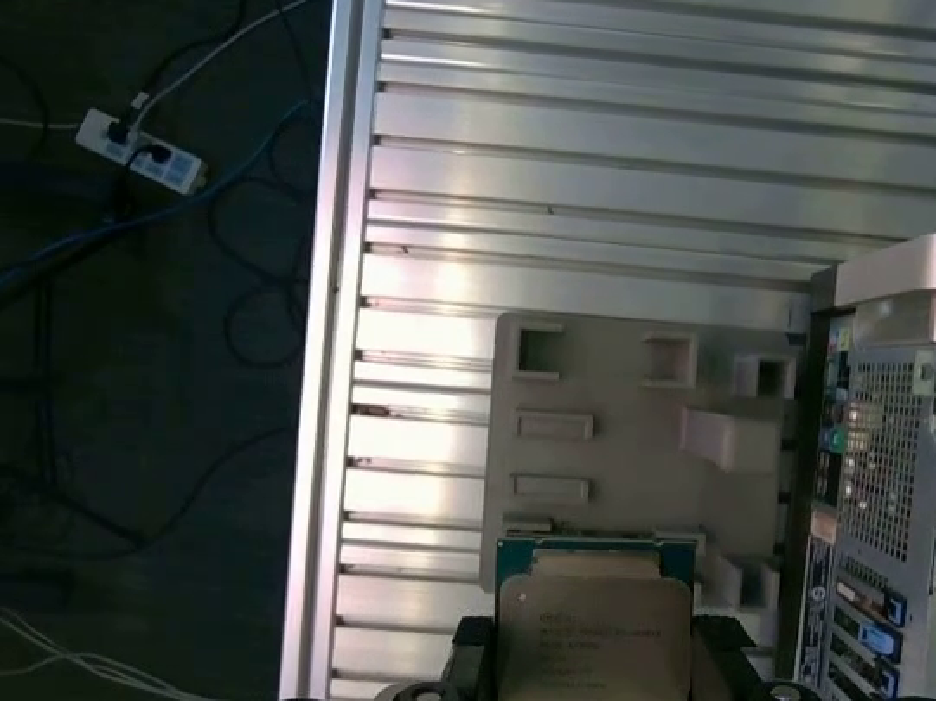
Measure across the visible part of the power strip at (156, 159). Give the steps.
Real size ≈ 25.2 cm
Edges: (81, 124), (205, 183)
Size in pixels = sqrt((205 - 81)^2 + (183 - 124)^2) = 137 px
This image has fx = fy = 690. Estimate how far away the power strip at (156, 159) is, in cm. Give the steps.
Depth = focal length * real size / size in pixels = 690 * 25.2 / 137 = 126.9 cm
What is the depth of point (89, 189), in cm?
127.6
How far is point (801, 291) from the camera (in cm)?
51.3
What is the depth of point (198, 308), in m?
1.299
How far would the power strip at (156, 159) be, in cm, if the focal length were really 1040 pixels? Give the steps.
Depth = focal length * real size / size in pixels = 1040 * 25.2 / 137 = 191.3 cm
